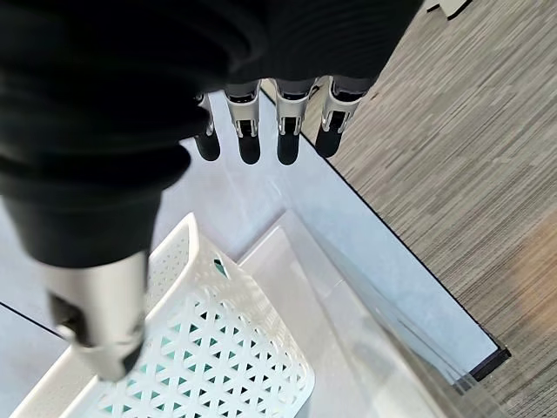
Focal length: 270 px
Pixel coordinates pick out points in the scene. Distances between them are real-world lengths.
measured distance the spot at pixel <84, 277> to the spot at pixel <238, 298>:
0.131 meters
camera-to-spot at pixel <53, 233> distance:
0.069 meters
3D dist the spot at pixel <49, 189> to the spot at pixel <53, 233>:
0.015 meters
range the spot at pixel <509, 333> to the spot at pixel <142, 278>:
1.110 meters
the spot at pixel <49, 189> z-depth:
0.060 meters
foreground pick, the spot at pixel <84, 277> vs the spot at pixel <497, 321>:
the spot at pixel <84, 277>
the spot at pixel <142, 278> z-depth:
0.099 meters
